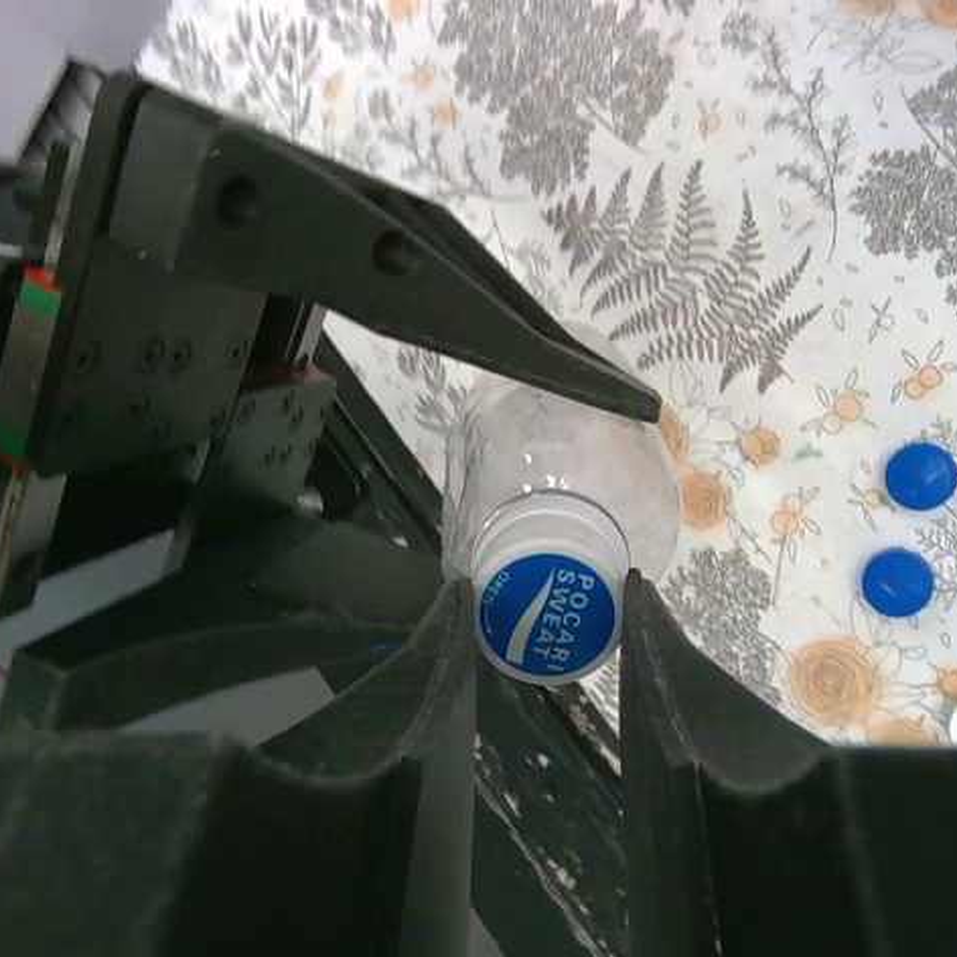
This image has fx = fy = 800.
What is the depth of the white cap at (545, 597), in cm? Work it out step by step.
Real span: about 3.6 cm
Endpoints: (534, 683), (560, 492)
Span in the image = sqrt((560 - 534)^2 + (683 - 492)^2) = 193 px
Distance from the camera = focal length * real span / span in the image = 800 * 3.6 / 193 = 14.9 cm
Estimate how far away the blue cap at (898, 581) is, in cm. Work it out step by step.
Real span: about 3.1 cm
Endpoints: (898, 548), (898, 617)
Span in the image = 617 - 548 = 69 px
Distance from the camera = focal length * real span / span in the image = 800 * 3.1 / 69 = 35.9 cm
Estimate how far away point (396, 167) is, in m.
0.471
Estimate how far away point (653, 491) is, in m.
0.179
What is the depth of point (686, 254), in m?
0.397
